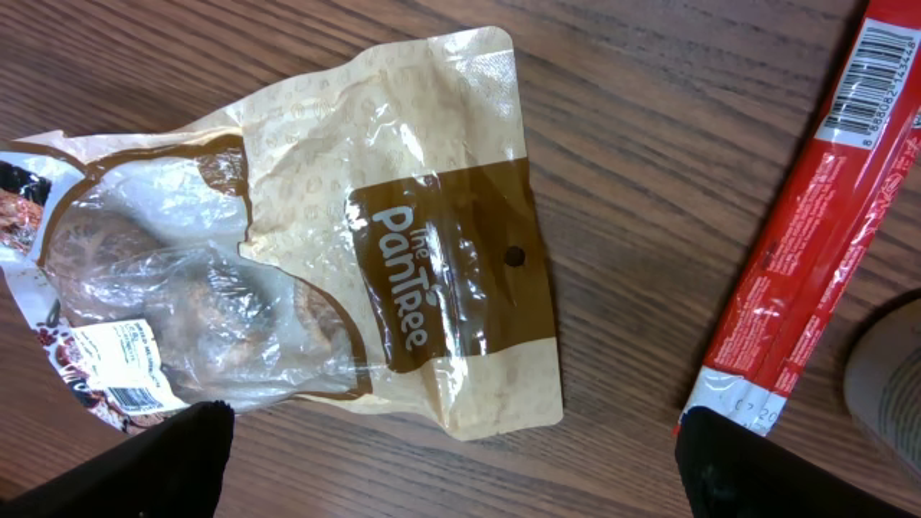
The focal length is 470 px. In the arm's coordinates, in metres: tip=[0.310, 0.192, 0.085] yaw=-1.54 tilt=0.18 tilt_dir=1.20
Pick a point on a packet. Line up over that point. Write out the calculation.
Packet: at (858, 156)
Where the gripper would land: (493, 280)
Gap right in the picture ≈ 0.106 m
Gap up in the picture ≈ 0.047 m
Picture right, in the arm's axes = (cos(yaw), sin(yaw)) = (cos(-1.54), sin(-1.54)) = (0.031, -1.000)
Picture up, in the arm's axes = (-sin(yaw), cos(yaw)) = (1.000, 0.031)
Move = gap right × picture right + gap up × picture up = 0.106 × (0.031, -1.000) + 0.047 × (1.000, 0.031) = (0.050, -0.105) m
New position = tip + move = (0.310, 0.192) + (0.050, -0.105) = (0.360, 0.087) m
Length of the move = √(0.050² + (-0.105)²) = 0.116 m
Lined up before moving (within 0.02 m)? 0.116 ≥ 0.02, so no
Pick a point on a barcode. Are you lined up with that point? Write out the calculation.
Barcode: at (881, 59)
Where the gripper would land: (493, 280)
Gap right in the picture ≈ 0.105 m
Gap up in the picture ≈ 0.073 m
Picture right, in the arm's axes = (cos(yaw), sin(yaw)) = (cos(-1.54), sin(-1.54)) = (0.031, -1.000)
Picture up, in the arm's axes = (-sin(yaw), cos(yaw)) = (1.000, 0.031)
Move = gap right × picture right + gap up × picture up = 0.105 × (0.031, -1.000) + 0.073 × (1.000, 0.031) = (0.076, -0.103) m
New position = tip + move = (0.310, 0.192) + (0.076, -0.103) = (0.386, 0.089) m
Length of the move = √(0.076² + (-0.103)²) = 0.128 m
Lined up (within 0.02 m)? 0.128 ≥ 0.02, so no
